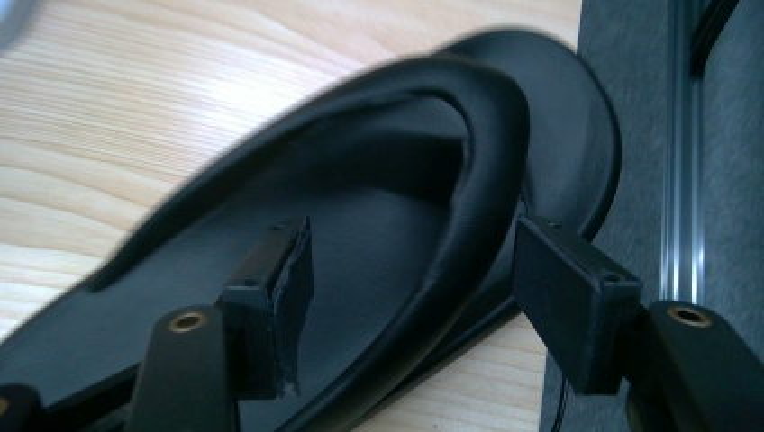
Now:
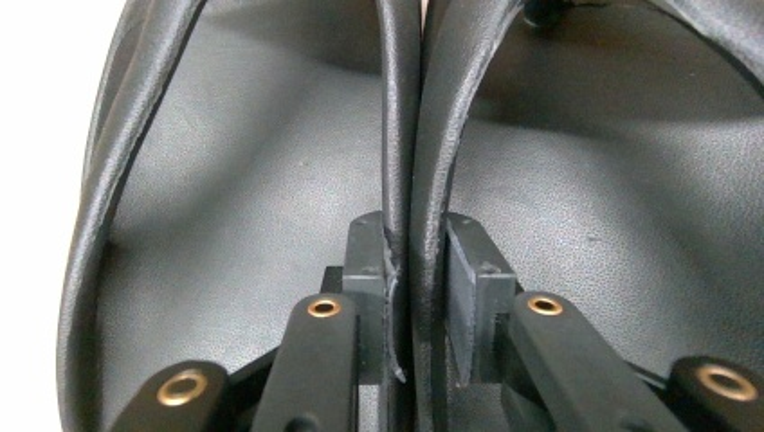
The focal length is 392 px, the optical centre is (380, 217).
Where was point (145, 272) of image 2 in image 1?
out of view
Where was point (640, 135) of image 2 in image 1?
out of view
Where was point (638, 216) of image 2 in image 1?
out of view
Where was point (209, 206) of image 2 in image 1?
out of view
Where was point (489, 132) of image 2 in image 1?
out of view
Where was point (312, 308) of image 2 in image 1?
on the gripper
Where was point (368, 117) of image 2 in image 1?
out of view
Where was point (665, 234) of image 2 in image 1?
out of view
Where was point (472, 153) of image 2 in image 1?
out of view
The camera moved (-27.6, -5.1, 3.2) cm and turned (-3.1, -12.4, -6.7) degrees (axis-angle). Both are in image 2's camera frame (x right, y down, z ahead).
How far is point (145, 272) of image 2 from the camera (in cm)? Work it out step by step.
Same point in image 1: out of view, so can't triangulate
Estimated depth ~ 14.9 cm
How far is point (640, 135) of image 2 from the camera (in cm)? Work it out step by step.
Same point in image 1: out of view, so can't triangulate
Estimated depth ~ 13.3 cm
